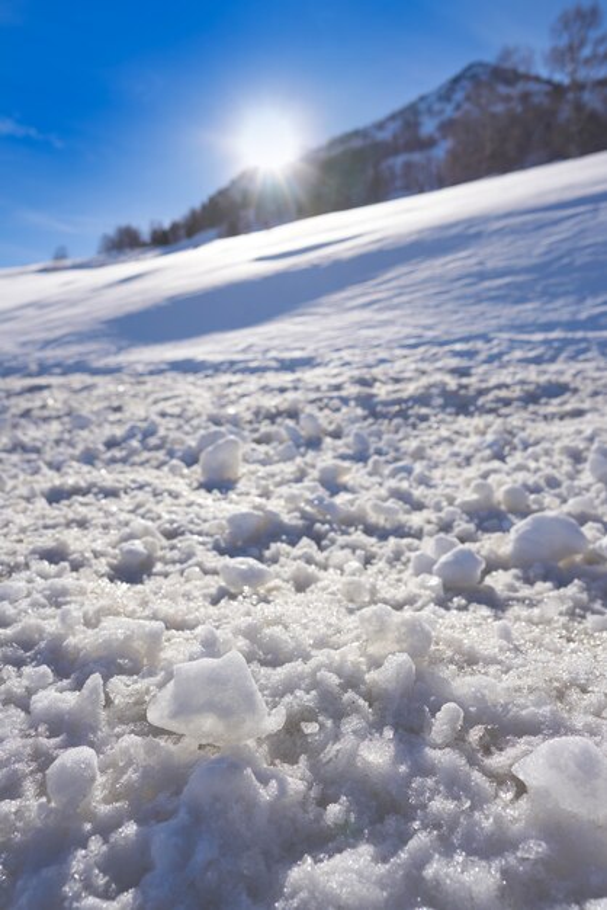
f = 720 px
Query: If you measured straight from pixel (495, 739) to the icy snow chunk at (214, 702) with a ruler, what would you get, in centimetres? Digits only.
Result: 14.8
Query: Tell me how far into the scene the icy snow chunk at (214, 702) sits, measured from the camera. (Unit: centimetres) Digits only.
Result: 35.8
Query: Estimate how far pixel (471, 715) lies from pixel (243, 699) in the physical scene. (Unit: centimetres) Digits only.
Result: 12.7
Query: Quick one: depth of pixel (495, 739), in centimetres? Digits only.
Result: 37.5
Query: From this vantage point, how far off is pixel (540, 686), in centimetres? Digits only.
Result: 40.8
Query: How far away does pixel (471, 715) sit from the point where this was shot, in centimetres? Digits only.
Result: 39.0
